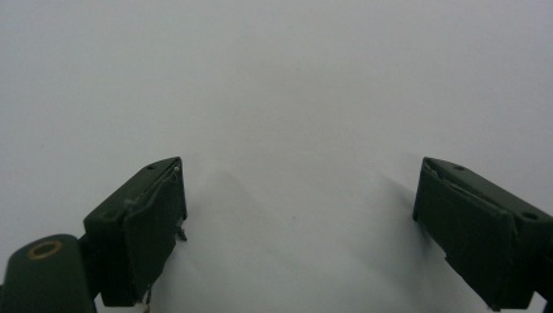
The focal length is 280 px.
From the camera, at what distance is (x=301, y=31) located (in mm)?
148

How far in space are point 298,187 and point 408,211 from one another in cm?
4.1

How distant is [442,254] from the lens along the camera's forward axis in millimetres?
96

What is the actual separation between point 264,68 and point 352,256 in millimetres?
92

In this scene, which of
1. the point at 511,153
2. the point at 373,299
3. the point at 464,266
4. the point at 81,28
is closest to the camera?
the point at 464,266

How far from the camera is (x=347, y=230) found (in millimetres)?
101

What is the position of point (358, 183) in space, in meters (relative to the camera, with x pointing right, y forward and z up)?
(0.031, 0.109, -0.010)

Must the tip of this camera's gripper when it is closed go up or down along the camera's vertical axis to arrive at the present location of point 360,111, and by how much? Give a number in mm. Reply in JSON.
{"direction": "up", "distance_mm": 26}

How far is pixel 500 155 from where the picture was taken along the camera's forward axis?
0.114m

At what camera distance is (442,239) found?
7.7cm

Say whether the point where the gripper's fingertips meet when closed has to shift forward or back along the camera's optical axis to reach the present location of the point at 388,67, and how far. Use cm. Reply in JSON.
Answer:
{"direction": "forward", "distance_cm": 2.5}

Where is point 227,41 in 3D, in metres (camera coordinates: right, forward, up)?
(-0.025, 0.145, 0.059)

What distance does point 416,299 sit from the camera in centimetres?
9.0

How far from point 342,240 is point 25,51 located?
0.179 meters

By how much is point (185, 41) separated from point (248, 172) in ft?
0.270

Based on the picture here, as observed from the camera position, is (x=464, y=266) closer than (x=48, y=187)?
Yes

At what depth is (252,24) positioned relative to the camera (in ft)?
0.496

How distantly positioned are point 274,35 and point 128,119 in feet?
0.270

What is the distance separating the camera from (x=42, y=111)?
0.127 m

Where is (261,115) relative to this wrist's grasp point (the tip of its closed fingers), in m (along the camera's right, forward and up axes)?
(-0.015, 0.011, 0.024)

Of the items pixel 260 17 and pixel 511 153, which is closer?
pixel 511 153

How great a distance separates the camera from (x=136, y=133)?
0.395 feet

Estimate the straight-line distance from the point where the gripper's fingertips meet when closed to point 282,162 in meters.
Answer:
0.008

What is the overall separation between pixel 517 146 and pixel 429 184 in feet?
0.217

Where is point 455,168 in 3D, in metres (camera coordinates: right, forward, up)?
(0.051, 0.079, -0.004)

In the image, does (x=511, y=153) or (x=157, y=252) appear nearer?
(x=157, y=252)

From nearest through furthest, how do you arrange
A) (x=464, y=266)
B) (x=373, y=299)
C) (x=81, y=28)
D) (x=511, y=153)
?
(x=464, y=266), (x=373, y=299), (x=511, y=153), (x=81, y=28)
